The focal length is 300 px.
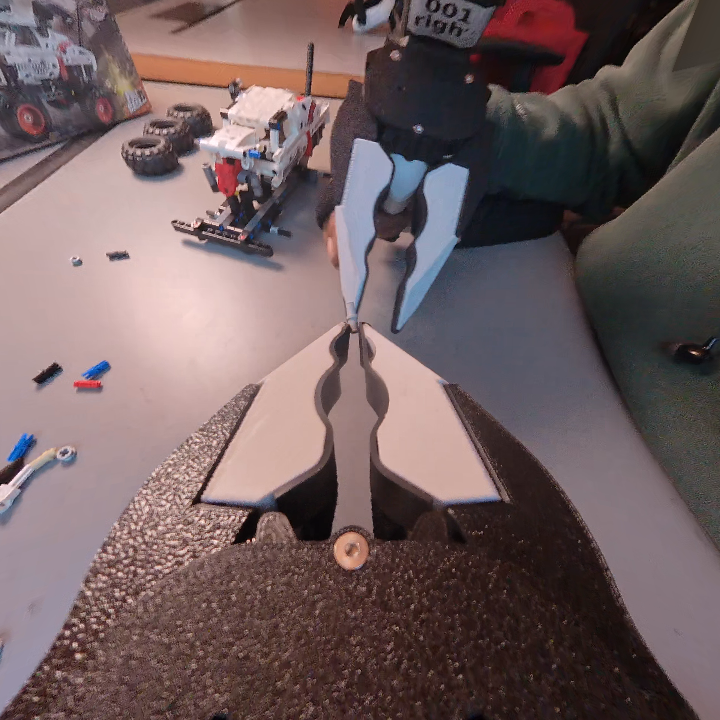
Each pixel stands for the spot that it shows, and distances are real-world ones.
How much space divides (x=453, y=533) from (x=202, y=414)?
7.07 inches

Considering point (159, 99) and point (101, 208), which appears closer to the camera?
point (101, 208)

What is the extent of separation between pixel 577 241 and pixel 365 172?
0.282m

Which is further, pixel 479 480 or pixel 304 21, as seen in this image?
pixel 304 21

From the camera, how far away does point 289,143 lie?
0.906 ft

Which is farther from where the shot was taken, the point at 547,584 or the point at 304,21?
the point at 304,21

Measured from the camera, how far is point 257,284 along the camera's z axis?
10.40 inches

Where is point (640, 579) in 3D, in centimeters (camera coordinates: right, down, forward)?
(14.5, 11.3, 15.6)

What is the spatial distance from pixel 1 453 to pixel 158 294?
138 mm

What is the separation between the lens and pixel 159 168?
34.8 cm

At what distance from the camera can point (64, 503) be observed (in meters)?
0.161

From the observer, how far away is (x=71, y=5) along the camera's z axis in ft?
1.135

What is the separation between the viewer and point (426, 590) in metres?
0.047

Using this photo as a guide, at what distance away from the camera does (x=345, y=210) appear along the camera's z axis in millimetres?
169

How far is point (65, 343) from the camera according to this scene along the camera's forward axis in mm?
217

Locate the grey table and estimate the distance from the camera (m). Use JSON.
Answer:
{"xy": [194, 312], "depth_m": 0.242}

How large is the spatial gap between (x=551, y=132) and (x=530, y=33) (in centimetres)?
80.8

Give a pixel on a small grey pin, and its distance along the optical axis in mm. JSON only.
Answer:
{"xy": [351, 312], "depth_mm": 172}

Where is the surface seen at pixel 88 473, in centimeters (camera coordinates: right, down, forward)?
(-15.3, 6.4, 17.0)
